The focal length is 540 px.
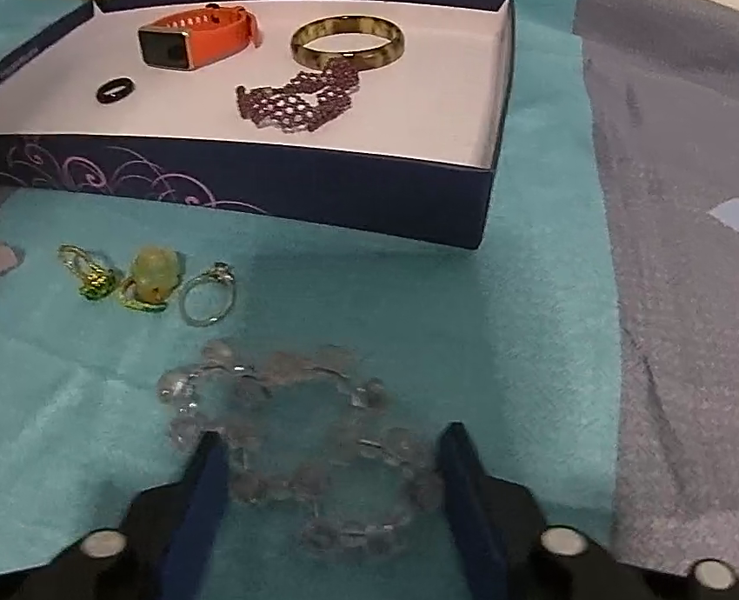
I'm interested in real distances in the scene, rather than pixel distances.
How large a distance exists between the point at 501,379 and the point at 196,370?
84 mm

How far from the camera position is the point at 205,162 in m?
0.169

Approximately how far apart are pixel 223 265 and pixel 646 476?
0.140 meters

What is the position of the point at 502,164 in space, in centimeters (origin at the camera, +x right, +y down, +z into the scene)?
(5.3, -5.3, 20.2)

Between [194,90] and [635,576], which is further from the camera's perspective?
[194,90]

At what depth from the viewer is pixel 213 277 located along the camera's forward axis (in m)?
0.165

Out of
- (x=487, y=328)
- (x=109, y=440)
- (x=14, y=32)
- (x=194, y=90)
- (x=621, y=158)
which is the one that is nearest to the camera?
(x=109, y=440)

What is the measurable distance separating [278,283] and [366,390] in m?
0.047

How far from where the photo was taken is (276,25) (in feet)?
0.960

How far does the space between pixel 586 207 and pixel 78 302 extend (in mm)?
183

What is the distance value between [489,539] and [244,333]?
9.4 centimetres

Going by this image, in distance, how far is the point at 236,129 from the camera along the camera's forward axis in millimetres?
220

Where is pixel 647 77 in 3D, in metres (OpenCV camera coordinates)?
(0.158, -0.124, 0.252)

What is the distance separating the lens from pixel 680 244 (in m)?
0.171

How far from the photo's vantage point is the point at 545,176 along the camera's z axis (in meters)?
0.197

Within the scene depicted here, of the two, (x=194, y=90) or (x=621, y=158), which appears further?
(x=194, y=90)

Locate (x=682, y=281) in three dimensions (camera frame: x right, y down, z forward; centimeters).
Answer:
(10.7, -0.7, 15.9)

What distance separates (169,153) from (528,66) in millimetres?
192

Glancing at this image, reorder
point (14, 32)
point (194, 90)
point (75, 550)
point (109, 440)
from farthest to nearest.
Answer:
point (14, 32), point (194, 90), point (109, 440), point (75, 550)

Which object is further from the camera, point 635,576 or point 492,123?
point 492,123

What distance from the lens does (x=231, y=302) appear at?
6.25 inches

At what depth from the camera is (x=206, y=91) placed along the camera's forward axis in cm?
24.6

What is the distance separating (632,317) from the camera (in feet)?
0.494
